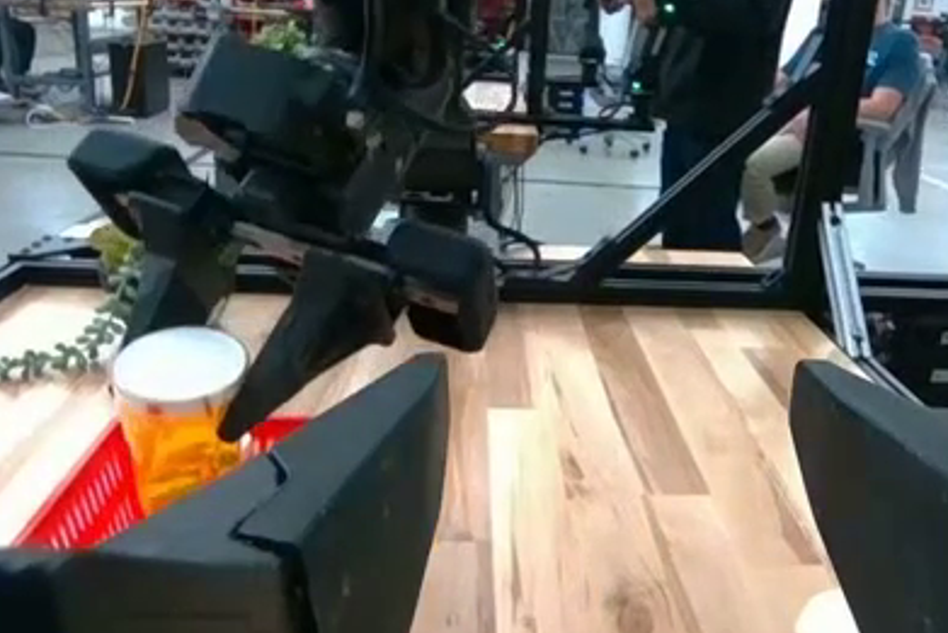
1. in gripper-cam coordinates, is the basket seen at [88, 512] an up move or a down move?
down
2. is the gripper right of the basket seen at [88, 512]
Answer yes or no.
Yes
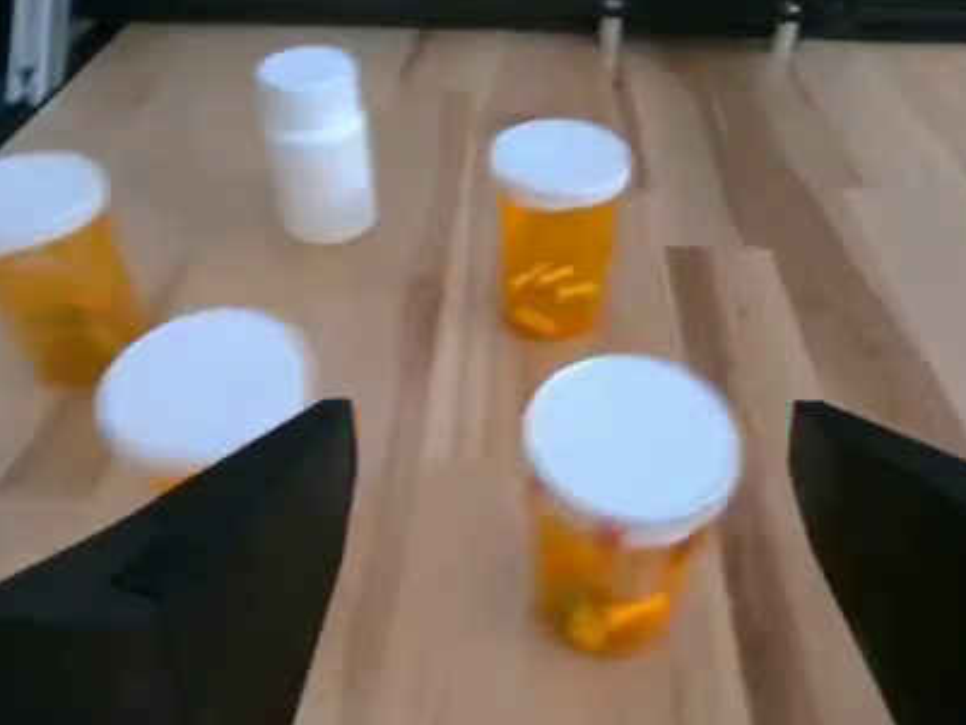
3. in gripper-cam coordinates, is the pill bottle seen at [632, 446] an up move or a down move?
down
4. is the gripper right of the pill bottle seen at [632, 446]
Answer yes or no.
No
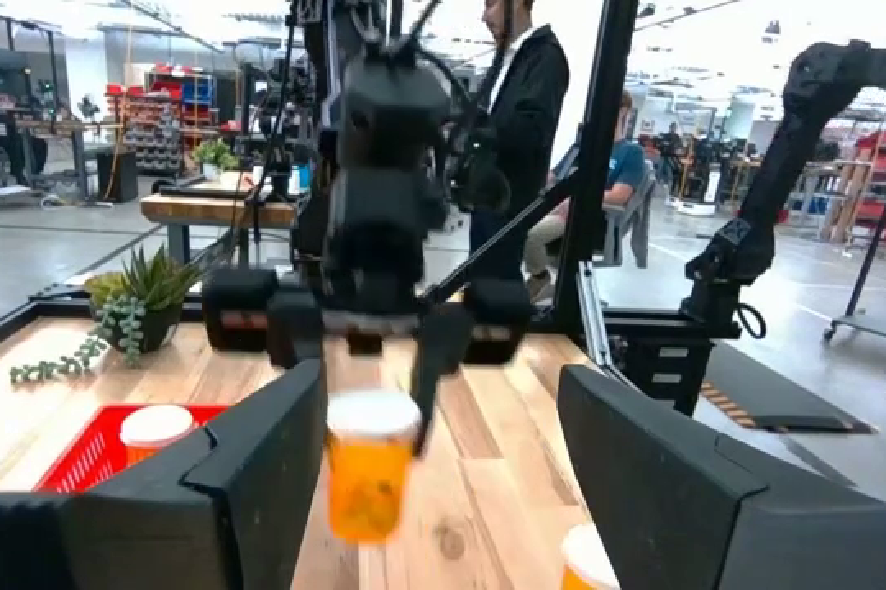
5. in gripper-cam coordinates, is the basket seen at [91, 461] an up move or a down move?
down
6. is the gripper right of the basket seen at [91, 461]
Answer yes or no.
Yes
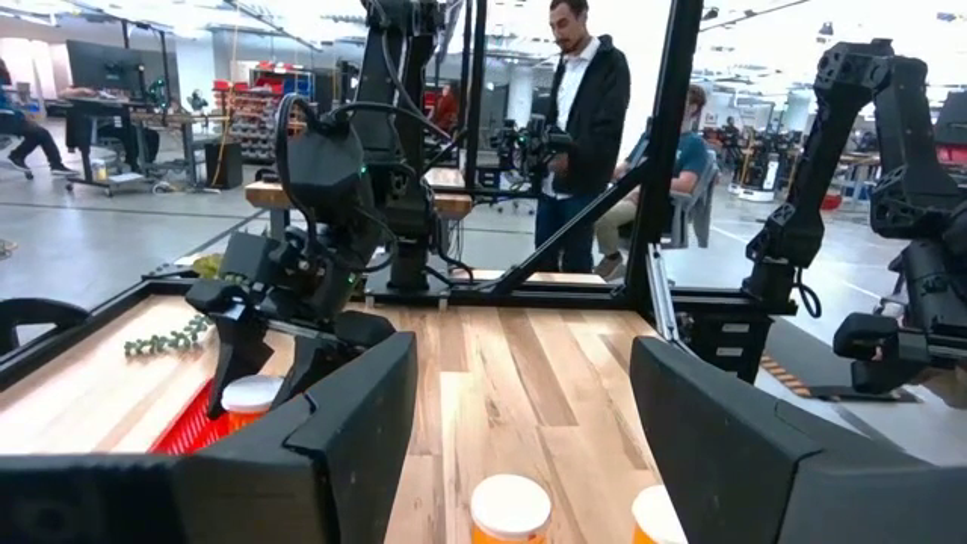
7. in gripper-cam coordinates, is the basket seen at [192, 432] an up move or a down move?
down
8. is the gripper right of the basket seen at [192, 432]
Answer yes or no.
Yes
